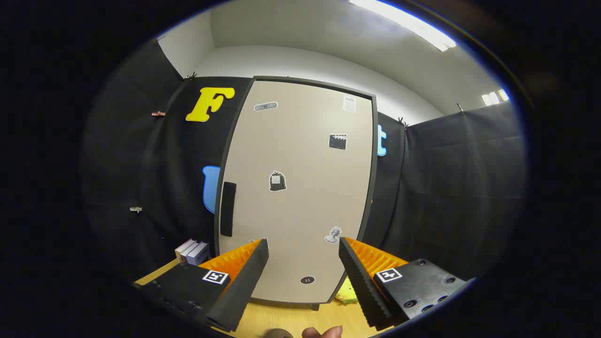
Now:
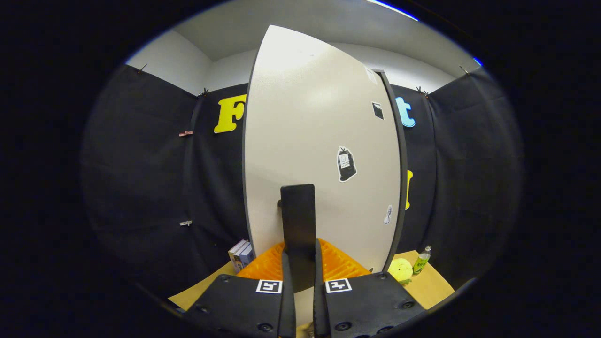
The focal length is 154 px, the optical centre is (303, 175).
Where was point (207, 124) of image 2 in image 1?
[182, 109]
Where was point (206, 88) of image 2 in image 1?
[195, 73]
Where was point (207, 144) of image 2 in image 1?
[175, 130]
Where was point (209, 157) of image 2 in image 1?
[173, 144]
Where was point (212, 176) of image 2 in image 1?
[171, 164]
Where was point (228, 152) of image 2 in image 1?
[193, 143]
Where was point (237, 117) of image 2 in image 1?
[213, 109]
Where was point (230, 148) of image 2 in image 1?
[195, 139]
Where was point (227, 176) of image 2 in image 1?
[185, 167]
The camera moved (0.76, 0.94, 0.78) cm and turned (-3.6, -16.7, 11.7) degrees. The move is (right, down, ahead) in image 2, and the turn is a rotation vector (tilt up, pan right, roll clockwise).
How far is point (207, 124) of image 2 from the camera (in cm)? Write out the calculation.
Match in image 1: (182, 109)
Lens distortion: too large to triangulate
Depth ~ 87.5 cm
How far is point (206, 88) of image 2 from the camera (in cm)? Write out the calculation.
Match in image 1: (195, 73)
Lens distortion: too large to triangulate
Depth ~ 93.5 cm
